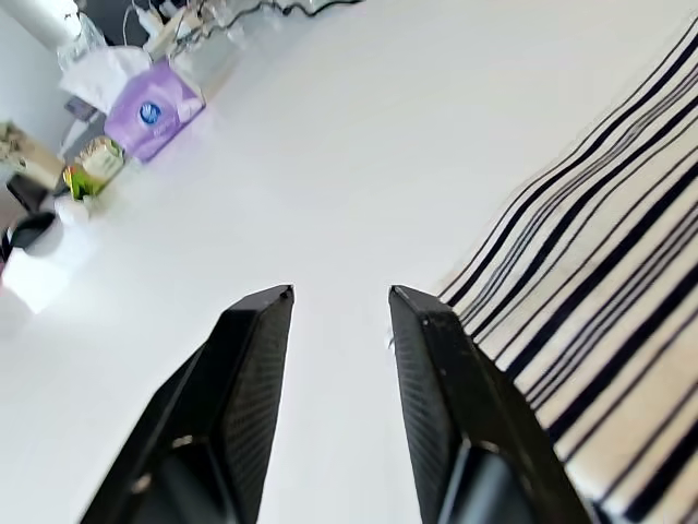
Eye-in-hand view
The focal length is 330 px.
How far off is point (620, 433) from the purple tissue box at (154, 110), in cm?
59.5 cm.
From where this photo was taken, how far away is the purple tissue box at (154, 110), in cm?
47.2 cm.
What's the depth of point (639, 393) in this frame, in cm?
9.6 cm.
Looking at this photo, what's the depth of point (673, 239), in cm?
11.1 cm.
